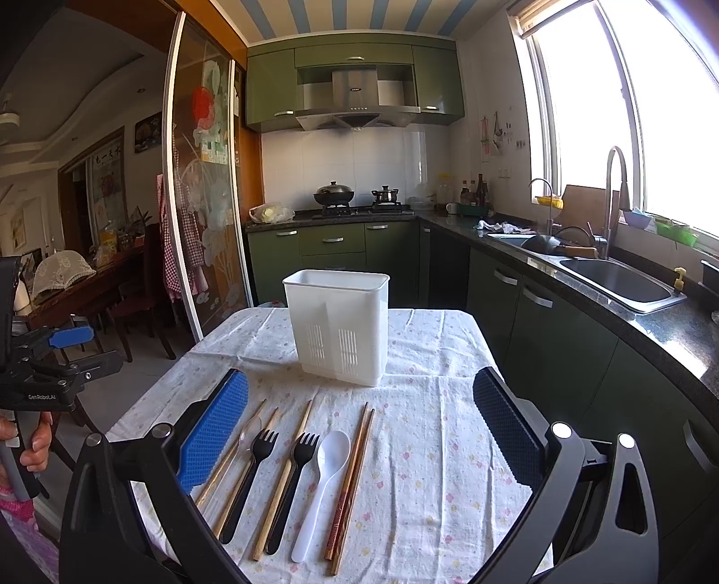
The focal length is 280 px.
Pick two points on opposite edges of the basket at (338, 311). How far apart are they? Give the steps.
Actual span ≈ 16.4 cm
Opposite edges: (333, 377), (336, 271)
Span in pixels = sqrt((336 - 333)^2 + (377 - 271)^2) = 106 px
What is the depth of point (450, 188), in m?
2.268
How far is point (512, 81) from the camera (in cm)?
115.0
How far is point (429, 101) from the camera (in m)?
1.738
